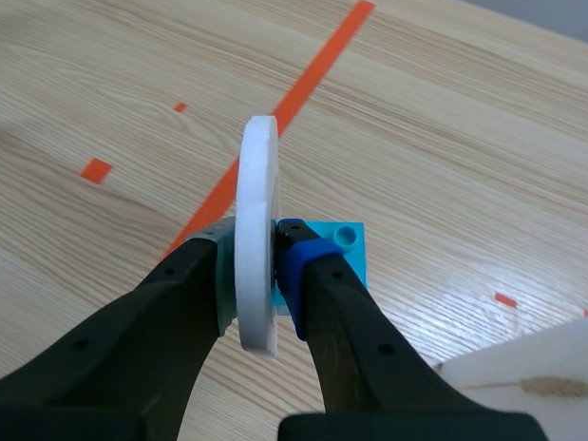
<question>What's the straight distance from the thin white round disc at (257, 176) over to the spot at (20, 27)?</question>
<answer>I get 16.7 inches.</answer>
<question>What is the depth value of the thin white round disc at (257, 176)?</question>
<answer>It's about 3.9 inches away.</answer>
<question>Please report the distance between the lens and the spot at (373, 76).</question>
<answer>The camera is 14.4 inches from the spot at (373, 76).</answer>
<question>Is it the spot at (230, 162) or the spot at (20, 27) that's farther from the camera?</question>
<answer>My answer is the spot at (20, 27).</answer>
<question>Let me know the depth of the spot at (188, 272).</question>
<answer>3.6 inches.</answer>
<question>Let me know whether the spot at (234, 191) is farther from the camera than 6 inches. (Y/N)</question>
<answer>Y</answer>
